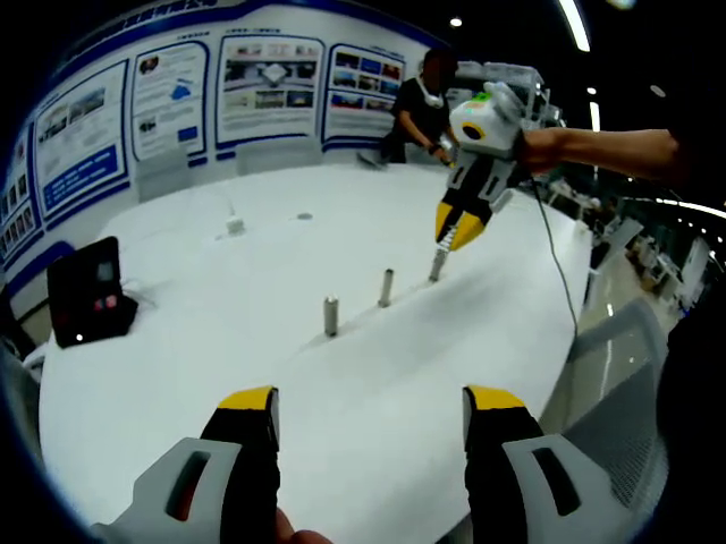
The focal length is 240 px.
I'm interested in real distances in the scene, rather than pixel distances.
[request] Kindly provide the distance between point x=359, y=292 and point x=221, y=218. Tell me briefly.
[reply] Point x=359, y=292 and point x=221, y=218 are 17.0 inches apart.
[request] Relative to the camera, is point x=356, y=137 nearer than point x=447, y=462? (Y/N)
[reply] N.
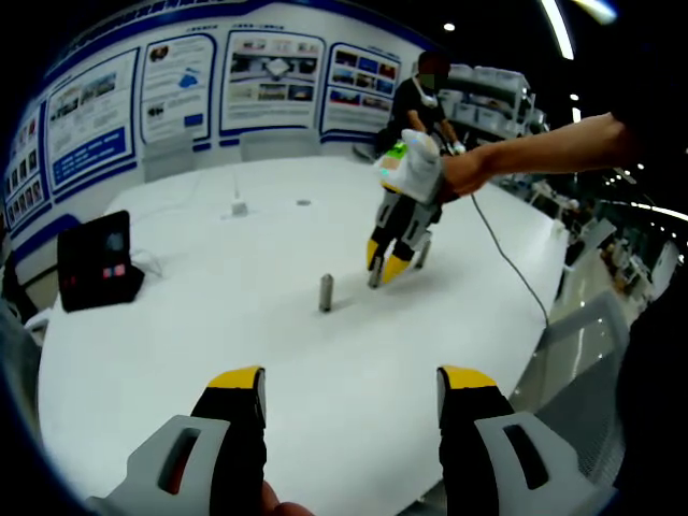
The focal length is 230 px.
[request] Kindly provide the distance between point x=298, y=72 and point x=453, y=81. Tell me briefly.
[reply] Point x=298, y=72 and point x=453, y=81 are 70.4 inches apart.
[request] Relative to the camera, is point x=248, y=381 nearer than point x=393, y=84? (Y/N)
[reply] Y.
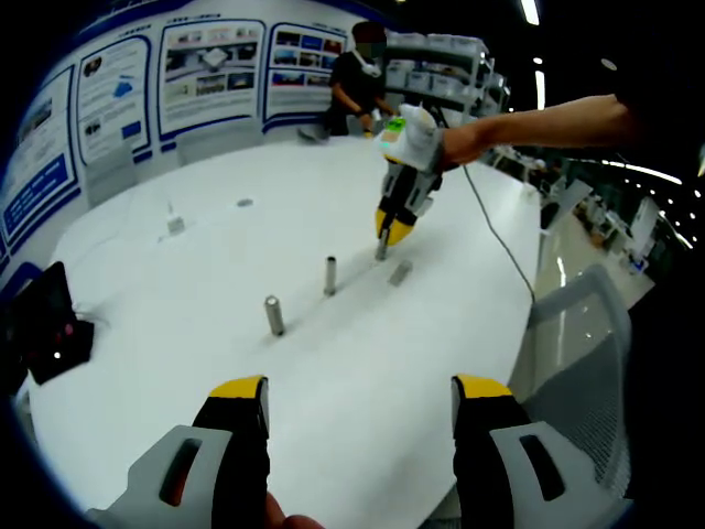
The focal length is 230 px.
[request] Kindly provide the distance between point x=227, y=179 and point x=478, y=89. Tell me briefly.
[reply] Point x=227, y=179 and point x=478, y=89 are 119.9 inches apart.
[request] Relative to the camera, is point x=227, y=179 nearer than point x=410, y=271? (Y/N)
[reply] N.
